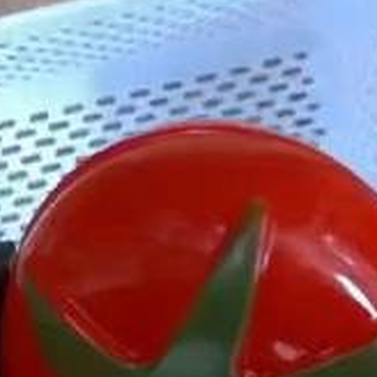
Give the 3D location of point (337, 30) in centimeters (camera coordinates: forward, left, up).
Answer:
(30.5, -6.0, 6.4)

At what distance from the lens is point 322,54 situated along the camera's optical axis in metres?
0.318

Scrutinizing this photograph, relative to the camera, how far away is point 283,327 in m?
0.078

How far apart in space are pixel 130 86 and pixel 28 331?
23.7 centimetres

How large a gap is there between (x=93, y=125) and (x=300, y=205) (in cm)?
23.9

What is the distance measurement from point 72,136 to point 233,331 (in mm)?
245

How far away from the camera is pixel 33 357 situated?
3.29 inches

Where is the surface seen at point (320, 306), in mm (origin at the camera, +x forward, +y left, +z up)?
(79, -13, -12)

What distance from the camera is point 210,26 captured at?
28.9 cm

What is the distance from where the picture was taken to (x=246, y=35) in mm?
307

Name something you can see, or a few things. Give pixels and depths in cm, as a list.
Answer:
- red tomato [226, 341]: 7.8 cm

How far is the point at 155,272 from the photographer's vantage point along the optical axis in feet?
0.259

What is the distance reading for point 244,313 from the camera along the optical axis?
0.256 feet

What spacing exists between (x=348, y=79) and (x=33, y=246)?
251mm

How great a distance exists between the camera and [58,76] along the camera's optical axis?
0.305 m
